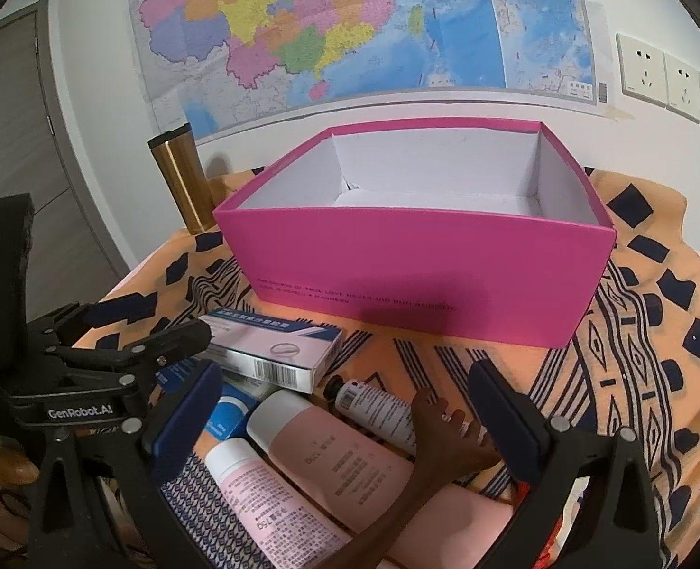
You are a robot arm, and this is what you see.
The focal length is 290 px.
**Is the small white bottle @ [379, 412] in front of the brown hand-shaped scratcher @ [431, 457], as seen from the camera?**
no

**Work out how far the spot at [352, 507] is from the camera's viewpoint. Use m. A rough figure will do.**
0.11

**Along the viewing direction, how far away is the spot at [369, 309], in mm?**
224

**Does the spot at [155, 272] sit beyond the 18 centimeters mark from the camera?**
yes

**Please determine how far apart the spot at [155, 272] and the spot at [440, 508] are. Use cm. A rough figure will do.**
47

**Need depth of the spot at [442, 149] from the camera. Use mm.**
330

